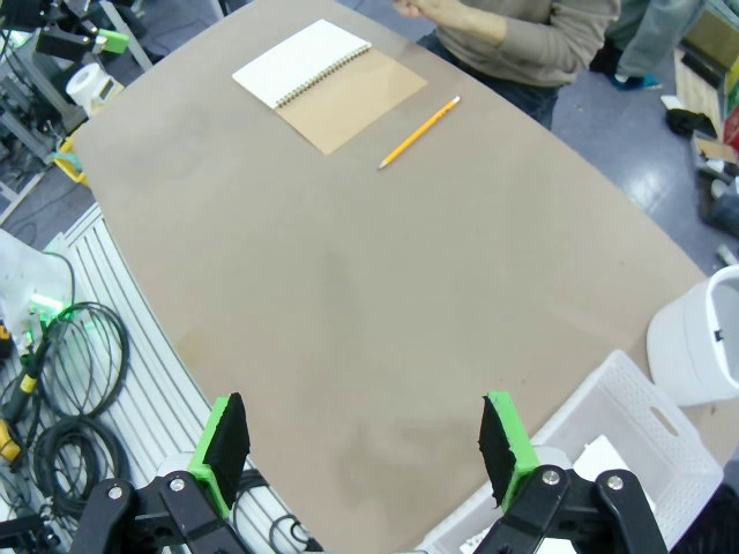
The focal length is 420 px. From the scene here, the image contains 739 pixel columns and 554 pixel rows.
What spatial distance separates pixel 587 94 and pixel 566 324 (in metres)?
1.764

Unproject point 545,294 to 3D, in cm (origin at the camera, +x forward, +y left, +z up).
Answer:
(47.5, -21.1, -0.8)

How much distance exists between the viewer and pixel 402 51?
64.0cm

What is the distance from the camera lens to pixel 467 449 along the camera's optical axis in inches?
16.80

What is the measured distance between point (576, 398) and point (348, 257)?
1.020 feet

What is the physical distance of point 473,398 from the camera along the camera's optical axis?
44.5cm

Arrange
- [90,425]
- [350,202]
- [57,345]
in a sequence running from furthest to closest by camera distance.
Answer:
[57,345]
[90,425]
[350,202]

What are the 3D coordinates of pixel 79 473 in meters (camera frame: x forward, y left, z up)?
(0.577, 0.529, -0.338)

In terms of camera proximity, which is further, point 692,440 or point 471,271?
point 471,271

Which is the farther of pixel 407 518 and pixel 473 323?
pixel 473 323

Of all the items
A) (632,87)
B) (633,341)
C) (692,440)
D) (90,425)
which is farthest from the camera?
(632,87)

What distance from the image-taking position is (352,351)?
47.8 cm

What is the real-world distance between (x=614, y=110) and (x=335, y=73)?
5.473 ft

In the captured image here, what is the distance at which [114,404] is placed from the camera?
63.4 centimetres

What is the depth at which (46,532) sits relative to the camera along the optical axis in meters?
0.476

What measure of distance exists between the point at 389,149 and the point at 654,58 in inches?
74.22

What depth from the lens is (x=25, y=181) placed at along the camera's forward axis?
184.3 cm

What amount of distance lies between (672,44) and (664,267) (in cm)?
175.4

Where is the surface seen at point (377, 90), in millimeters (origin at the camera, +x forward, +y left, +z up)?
(610, -11, 311)

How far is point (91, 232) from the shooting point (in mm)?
766

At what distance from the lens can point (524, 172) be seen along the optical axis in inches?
21.04

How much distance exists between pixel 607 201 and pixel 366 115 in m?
0.372

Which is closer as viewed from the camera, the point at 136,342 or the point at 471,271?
the point at 471,271
